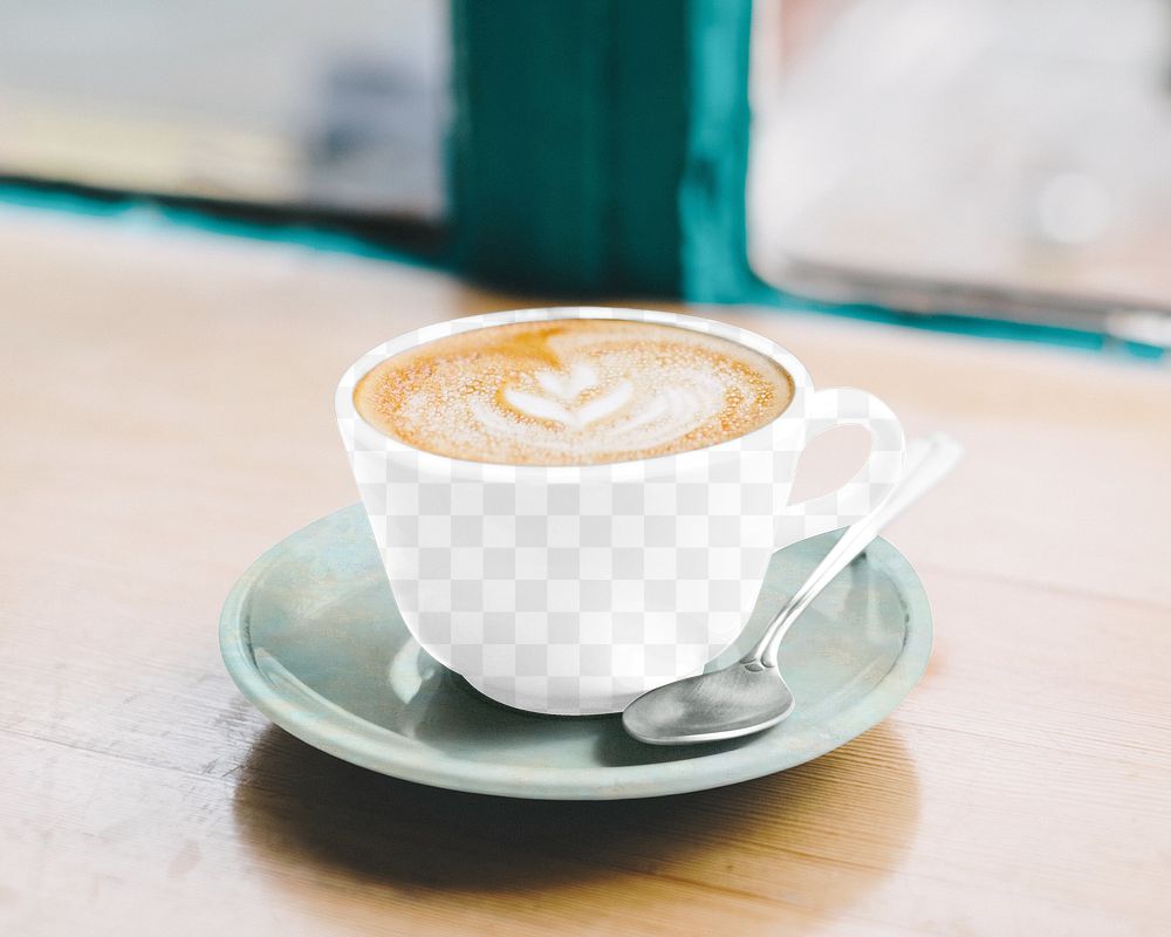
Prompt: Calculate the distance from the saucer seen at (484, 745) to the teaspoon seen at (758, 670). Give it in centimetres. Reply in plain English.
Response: ~6.3 cm

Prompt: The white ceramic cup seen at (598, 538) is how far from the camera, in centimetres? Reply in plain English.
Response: Depth: 42.9 cm.

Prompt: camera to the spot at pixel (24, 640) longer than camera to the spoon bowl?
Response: yes

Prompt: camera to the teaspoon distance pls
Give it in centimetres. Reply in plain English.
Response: 45.4 cm, roughly.

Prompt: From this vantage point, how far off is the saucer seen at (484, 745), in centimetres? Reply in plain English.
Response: It's roughly 43.7 cm from the lens.

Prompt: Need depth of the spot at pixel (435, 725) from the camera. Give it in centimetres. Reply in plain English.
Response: 44.5 cm or so.

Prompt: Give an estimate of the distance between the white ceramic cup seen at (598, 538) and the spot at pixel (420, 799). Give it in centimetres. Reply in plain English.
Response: Roughly 7.1 cm in a straight line.

